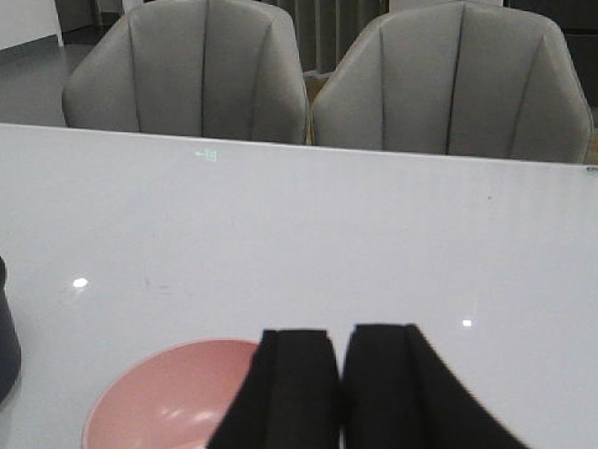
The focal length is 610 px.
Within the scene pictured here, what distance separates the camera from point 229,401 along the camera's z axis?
0.42 m

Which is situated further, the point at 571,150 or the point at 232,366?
the point at 571,150

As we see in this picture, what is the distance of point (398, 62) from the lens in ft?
3.66

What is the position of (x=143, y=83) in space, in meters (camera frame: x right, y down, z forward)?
(-0.310, -0.283, 1.233)

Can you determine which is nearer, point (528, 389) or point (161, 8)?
point (528, 389)

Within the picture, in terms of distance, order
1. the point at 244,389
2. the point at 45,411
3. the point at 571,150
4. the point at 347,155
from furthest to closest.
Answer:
the point at 571,150 > the point at 347,155 > the point at 45,411 > the point at 244,389

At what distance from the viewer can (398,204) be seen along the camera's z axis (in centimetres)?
73.2

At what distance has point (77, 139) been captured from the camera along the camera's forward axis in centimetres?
97.2

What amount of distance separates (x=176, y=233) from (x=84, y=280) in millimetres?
116

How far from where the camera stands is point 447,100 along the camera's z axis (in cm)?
112.5

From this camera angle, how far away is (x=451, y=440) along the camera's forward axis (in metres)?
0.08

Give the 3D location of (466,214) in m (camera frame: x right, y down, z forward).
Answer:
(0.196, -0.012, 0.703)

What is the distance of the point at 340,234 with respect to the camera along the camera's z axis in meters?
0.67

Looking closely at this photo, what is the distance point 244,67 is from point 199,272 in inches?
26.46

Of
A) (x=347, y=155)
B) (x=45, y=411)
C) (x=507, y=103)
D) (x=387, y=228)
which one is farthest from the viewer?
(x=507, y=103)

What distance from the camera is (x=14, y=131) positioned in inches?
39.76

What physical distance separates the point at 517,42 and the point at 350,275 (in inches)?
26.18

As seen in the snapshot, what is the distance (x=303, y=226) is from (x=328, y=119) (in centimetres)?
44.5

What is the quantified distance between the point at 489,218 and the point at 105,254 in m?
0.43

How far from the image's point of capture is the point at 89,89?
118.5 centimetres

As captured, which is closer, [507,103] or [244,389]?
[244,389]

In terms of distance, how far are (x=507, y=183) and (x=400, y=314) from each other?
0.32 m

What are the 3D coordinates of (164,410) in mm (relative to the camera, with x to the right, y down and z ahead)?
(-88, 122, 413)
